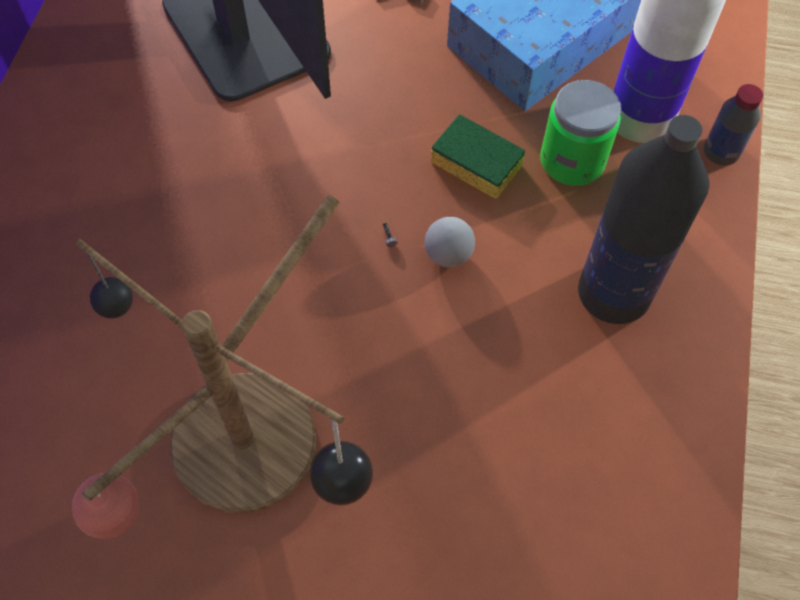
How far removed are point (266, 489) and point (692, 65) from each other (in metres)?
0.686

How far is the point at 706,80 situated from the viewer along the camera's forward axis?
129.8 centimetres

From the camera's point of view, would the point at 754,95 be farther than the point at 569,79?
No

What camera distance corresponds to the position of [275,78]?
4.203ft

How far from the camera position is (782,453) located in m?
1.821

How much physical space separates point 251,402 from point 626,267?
1.412 ft

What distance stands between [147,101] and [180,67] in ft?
0.227

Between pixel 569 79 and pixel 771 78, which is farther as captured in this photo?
pixel 771 78

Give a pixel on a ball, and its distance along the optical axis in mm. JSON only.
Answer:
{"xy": [341, 475], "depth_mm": 832}

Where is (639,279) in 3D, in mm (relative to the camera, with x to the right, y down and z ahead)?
(256, -22, 1031)

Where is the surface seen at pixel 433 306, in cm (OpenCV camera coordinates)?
(3.9, 0.8, 113.6)

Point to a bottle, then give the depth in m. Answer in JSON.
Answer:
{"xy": [644, 223], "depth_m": 0.941}

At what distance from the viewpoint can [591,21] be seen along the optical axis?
4.055 feet

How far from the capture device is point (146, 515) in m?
1.018

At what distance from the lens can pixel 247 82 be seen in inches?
50.29

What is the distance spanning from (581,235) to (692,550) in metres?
0.392

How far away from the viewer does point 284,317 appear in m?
1.127

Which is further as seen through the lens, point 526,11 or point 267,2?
point 526,11

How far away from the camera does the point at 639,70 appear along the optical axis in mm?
1148
